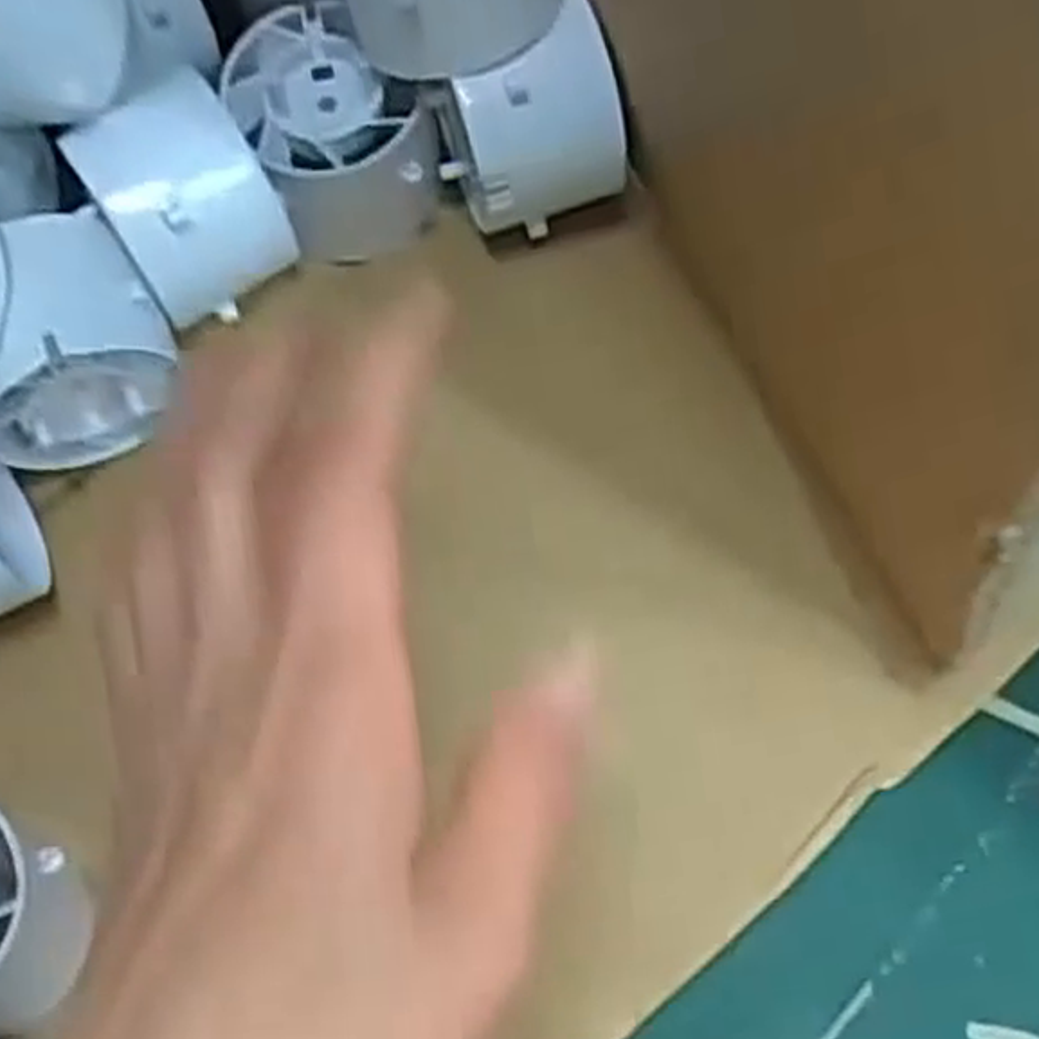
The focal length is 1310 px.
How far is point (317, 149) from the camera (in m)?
0.30
